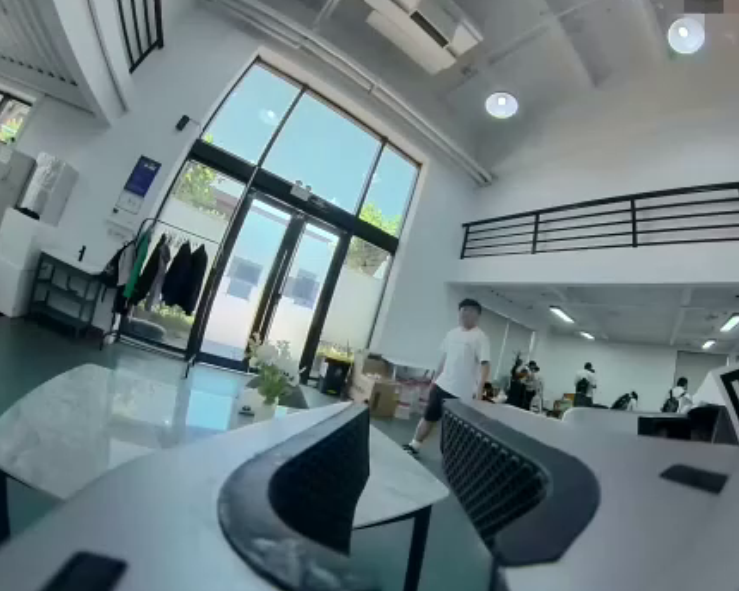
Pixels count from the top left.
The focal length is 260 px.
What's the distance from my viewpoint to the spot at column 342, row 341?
4.31 m.
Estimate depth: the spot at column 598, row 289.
3.29 m.
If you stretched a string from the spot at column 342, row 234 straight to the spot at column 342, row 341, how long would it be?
1.76 m.
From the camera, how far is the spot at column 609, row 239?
2.74 m.
